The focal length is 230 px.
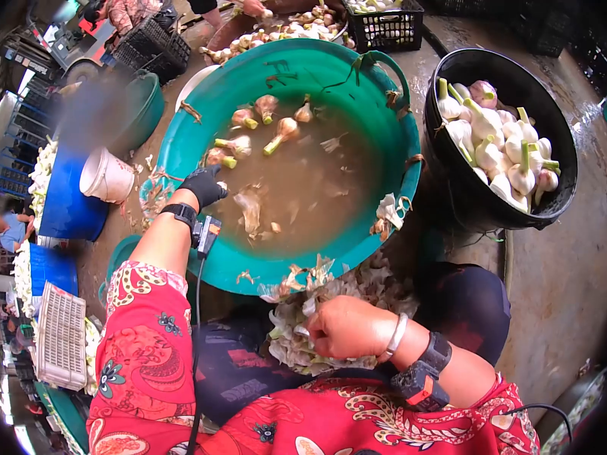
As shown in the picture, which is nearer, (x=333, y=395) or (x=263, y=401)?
(x=263, y=401)

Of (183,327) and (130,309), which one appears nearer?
(130,309)

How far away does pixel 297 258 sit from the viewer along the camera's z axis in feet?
1.43

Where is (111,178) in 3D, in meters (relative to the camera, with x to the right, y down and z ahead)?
(-0.931, -0.231, 0.830)

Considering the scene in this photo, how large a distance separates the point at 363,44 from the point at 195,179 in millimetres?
865

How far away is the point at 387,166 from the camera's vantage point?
404mm

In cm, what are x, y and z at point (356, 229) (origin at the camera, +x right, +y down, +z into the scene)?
(9.9, 0.4, 42.7)

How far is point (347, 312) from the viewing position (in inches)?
9.24

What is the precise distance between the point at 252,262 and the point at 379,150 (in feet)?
1.09

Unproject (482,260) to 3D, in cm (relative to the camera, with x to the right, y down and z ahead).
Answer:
(56.1, 11.0, 56.8)

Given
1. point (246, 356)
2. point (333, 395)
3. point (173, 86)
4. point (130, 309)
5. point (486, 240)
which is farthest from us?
point (173, 86)

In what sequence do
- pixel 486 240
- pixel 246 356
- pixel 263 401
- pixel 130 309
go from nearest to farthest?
pixel 130 309, pixel 263 401, pixel 246 356, pixel 486 240

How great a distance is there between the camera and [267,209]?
480 millimetres

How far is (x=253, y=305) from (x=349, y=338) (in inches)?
18.98

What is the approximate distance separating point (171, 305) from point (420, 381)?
0.832 feet

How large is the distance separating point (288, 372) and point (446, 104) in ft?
2.03

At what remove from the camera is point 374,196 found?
1.413 feet

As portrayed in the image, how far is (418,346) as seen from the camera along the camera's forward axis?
0.20 metres

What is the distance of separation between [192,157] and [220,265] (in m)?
0.29

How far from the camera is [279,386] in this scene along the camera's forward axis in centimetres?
36.8

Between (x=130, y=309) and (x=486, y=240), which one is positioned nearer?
(x=130, y=309)

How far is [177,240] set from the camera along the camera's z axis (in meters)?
0.28

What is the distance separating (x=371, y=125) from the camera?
421mm
